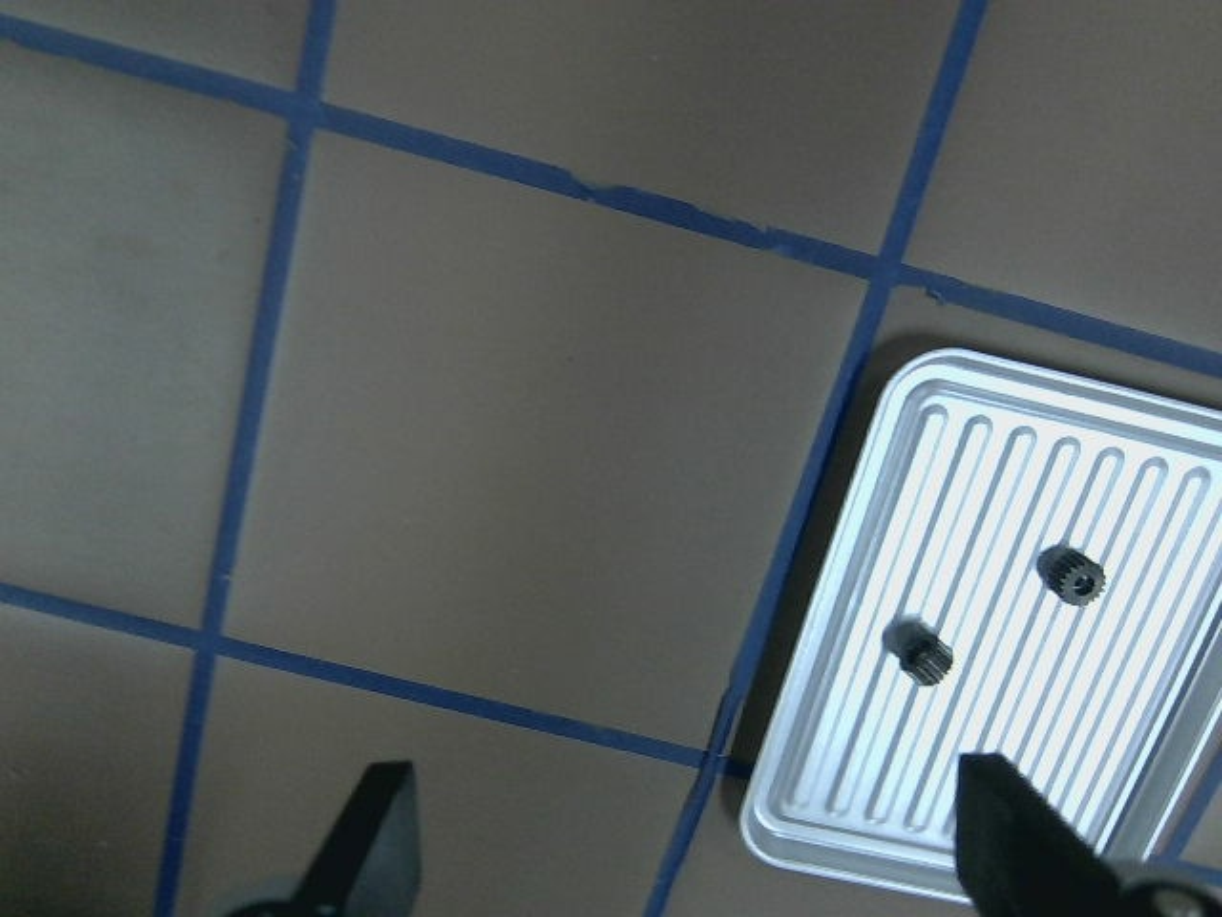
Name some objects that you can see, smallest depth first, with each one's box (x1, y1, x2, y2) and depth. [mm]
small black cylindrical part: [1037, 544, 1106, 608]; 382 mm
white ridged tray: [741, 350, 1222, 900]; 389 mm
small black cylindrical part: [884, 617, 953, 686]; 392 mm

